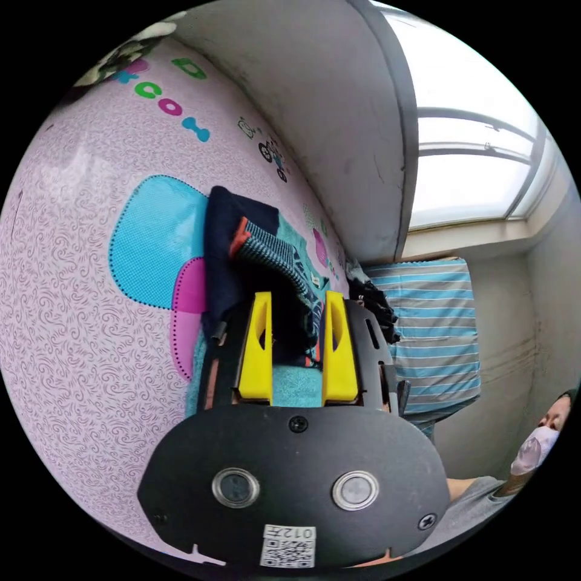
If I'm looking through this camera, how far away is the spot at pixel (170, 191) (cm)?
Around 12.6 cm.

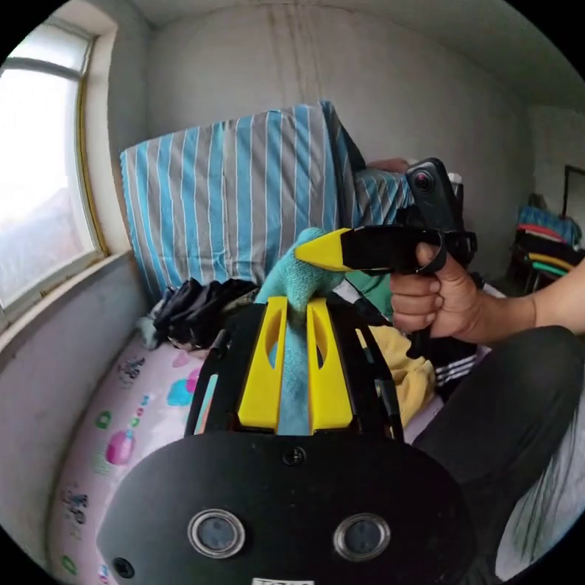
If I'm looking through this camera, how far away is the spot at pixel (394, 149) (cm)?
Around 143.6 cm.

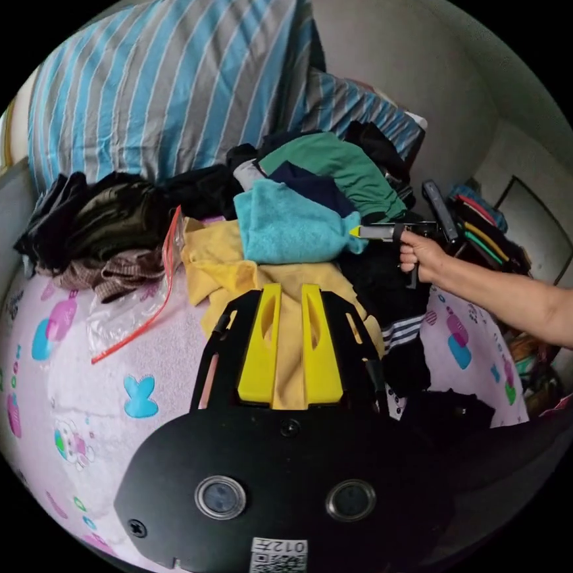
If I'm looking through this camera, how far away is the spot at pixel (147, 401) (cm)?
Around 25.7 cm.

